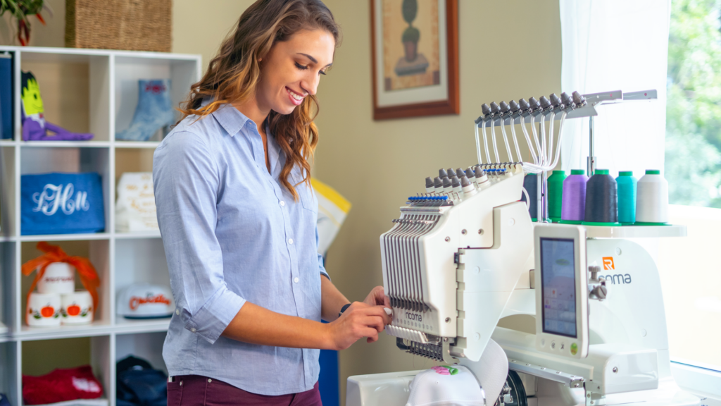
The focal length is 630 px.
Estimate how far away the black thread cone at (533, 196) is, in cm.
140.4
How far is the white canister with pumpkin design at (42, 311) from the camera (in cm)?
239.6
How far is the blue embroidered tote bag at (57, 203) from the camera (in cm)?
243.9
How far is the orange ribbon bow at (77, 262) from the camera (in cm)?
251.8
